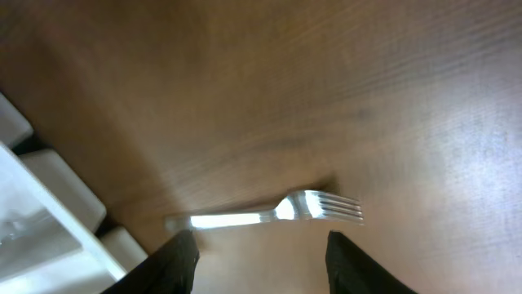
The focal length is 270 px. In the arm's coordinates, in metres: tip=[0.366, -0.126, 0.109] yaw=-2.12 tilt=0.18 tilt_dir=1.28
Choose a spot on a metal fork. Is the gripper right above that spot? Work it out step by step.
Metal fork: at (307, 204)
Spot straight below the gripper: (286, 121)
Gap right in the image ≈ 0.021 m
Gap up in the image ≈ -0.070 m
Image right, in the arm's axes = (cos(yaw), sin(yaw)) = (cos(-2.12), sin(-2.12)) = (-0.522, -0.853)
Image up, in the arm's axes = (-sin(yaw), cos(yaw)) = (0.853, -0.522)
Move = gap right × image right + gap up × image up = 0.021 × (-0.522, -0.853) + (-0.070) × (0.853, -0.522) = (-0.071, 0.019) m
New position = tip + move = (0.366, -0.126) + (-0.071, 0.019) = (0.295, -0.107) m
Distance to move = √((-0.071)² + 0.019²) = 0.073 m
Lined up (within 0.02 m)? 0.073 ≥ 0.02, so no
